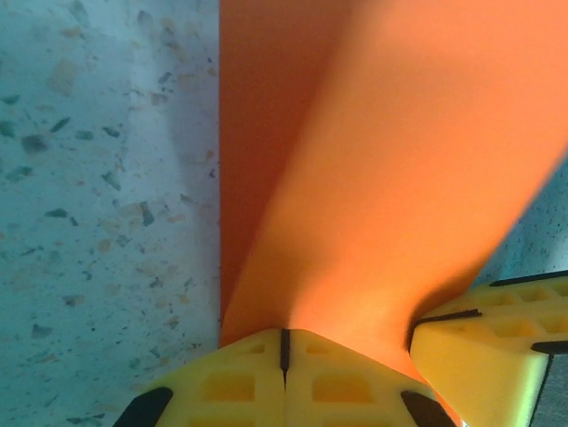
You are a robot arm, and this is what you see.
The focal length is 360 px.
Q1. distance from camera to pixel (336, 400) in inches? Format: JSON
A1. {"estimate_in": 2.8}

Q2. Measure pixel (510, 378) to pixel (336, 400), straight line. Report lengths in inches. Format: JSON
A2. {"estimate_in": 2.2}

Q3. Range to pixel (61, 253) in inches? Format: JSON
A3. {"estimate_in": 2.4}

Q4. From where this photo was taken, how far away is pixel (241, 193) in inches? Format: JSON
A4. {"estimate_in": 3.0}

Q5. How far does pixel (321, 89) lie from the point of view of this shot in inches? Format: JSON
A5. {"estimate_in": 3.1}

Q6. i need the depth for pixel (510, 378)
Report lengths in inches. Format: JSON
A6. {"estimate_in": 3.8}

Q7. Tell me the distance from the viewpoint to pixel (333, 271). Report lengths in inches. Format: JSON
A7. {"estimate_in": 3.7}

